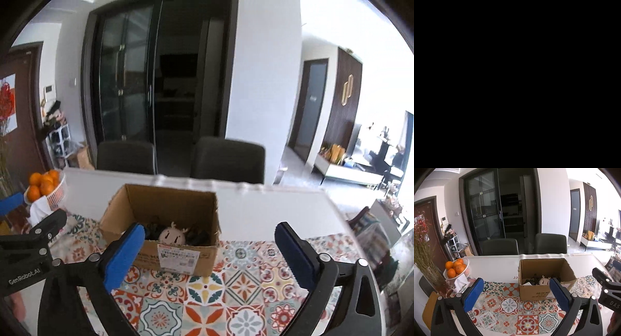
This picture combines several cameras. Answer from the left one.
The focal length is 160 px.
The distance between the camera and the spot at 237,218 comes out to 0.513 metres.
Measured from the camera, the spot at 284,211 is 0.551 metres away.
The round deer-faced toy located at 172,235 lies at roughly 0.386 metres from the camera.
